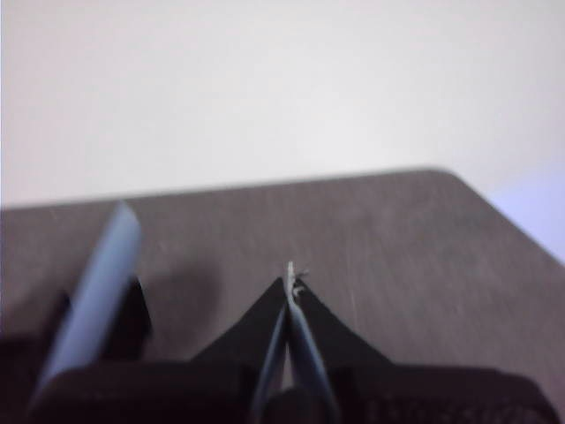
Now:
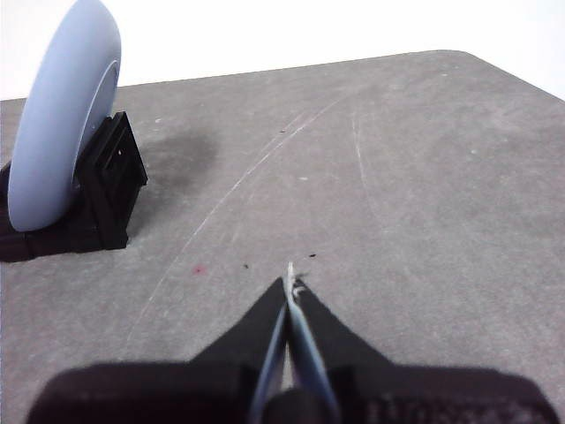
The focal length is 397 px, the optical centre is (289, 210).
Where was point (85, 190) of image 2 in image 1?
hidden
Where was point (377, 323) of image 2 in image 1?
out of view
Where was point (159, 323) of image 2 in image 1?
out of view
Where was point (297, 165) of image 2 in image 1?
hidden
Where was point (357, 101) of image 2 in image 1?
[353, 234]
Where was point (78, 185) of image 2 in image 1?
hidden
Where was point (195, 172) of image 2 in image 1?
[201, 324]
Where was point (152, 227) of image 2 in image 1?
hidden
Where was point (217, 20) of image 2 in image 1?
[225, 143]
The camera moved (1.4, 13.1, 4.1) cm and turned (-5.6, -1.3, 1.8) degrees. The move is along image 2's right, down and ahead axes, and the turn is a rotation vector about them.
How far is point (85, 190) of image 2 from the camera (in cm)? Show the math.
Same point in image 1: hidden, so can't triangulate
Depth by eye ≈ 30.4 cm
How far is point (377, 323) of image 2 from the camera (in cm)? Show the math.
Same point in image 1: out of view, so can't triangulate
Depth by eye ≈ 25.5 cm
